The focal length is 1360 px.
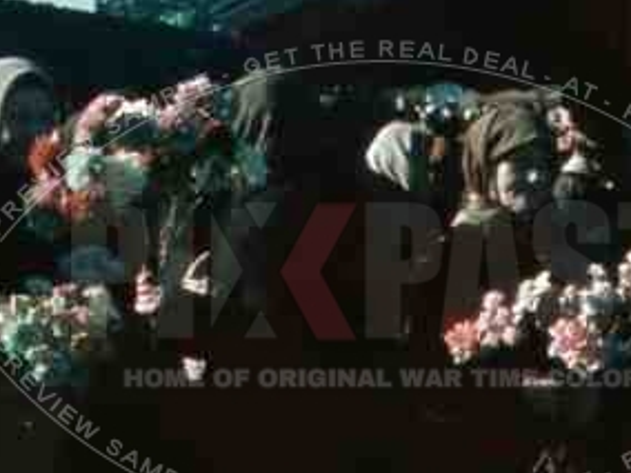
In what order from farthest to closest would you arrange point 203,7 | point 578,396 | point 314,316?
point 203,7 → point 314,316 → point 578,396

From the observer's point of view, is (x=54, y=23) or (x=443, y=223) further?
(x=54, y=23)

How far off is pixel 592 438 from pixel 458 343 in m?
0.37

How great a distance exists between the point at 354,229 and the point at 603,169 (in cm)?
136

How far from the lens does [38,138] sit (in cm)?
420

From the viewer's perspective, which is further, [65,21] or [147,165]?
[65,21]

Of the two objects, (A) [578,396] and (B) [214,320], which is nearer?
(A) [578,396]

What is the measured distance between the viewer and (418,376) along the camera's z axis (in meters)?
3.33

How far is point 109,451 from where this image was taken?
346cm

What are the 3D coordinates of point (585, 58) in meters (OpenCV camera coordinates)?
(1.14, -0.75, 5.74)

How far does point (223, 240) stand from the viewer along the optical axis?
359 centimetres

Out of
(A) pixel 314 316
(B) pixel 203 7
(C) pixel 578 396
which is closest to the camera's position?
(C) pixel 578 396

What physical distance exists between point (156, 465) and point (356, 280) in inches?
28.5

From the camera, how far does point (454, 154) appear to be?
539 cm

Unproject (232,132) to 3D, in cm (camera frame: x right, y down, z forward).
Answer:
(-22, -28, 363)

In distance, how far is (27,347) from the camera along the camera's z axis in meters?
3.17

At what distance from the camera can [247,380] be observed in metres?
3.54

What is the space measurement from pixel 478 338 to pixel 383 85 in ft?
12.2

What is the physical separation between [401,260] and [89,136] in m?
0.95

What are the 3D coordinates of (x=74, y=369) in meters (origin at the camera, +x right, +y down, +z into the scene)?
(-0.57, 0.32, 3.22)

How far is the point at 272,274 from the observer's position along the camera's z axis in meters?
3.48

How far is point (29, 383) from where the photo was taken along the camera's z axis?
3139 millimetres

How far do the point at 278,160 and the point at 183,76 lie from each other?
7604 millimetres
